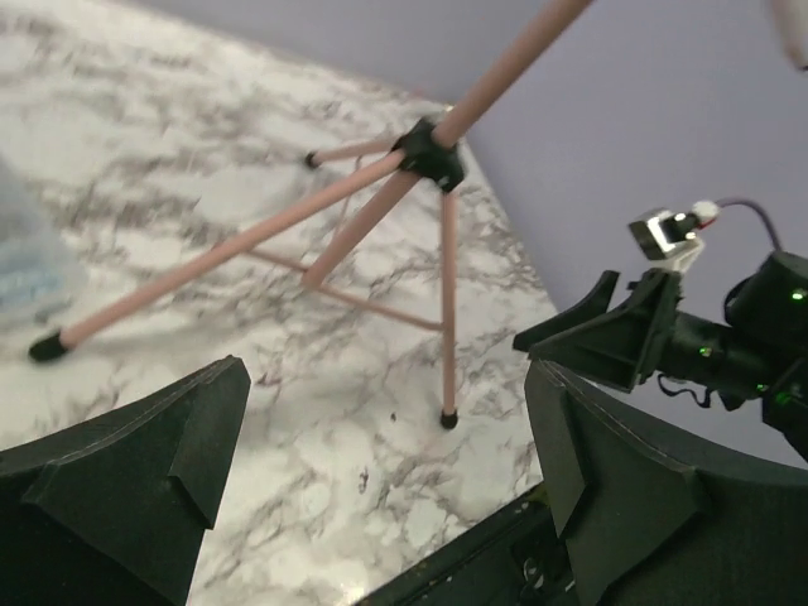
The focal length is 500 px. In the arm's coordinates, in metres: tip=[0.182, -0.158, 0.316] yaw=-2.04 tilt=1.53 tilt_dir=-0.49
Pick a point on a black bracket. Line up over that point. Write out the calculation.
Black bracket: pixel (436, 163)
Going straight down, the gripper lands at: (135, 548)
Error right in the image ≈ 0.080 m
Error up in the image ≈ 0.234 m
Image right, in the arm's axes = (cos(yaw), sin(yaw)) = (cos(-2.04), sin(-2.04)) = (-0.452, -0.892)
Image up, in the arm's axes = (-sin(yaw), cos(yaw)) = (0.892, -0.452)
Move = error right × image right + error up × image up = 0.080 × (-0.452, -0.892) + 0.234 × (0.892, -0.452) = (0.173, -0.177) m
New position = tip + move = (0.182, -0.158) + (0.173, -0.177) = (0.355, -0.335) m
Distance to move = √(0.173² + (-0.177)²) = 0.248 m
Already lined up (within 0.02 m)? 0.248 ≥ 0.02, so no
